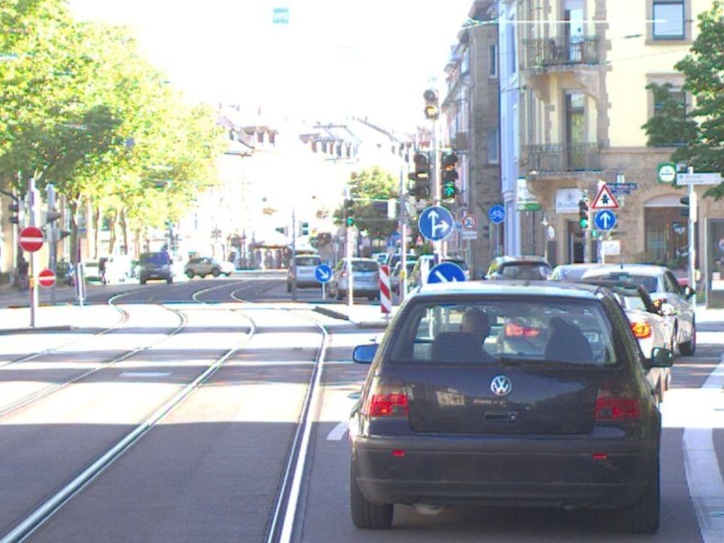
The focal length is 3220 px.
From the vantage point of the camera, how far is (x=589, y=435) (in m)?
16.7

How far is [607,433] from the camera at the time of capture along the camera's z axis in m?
16.8

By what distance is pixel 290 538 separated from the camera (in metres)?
17.4

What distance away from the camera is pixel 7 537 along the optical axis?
17.5 metres

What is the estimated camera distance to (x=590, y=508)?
16.8 m
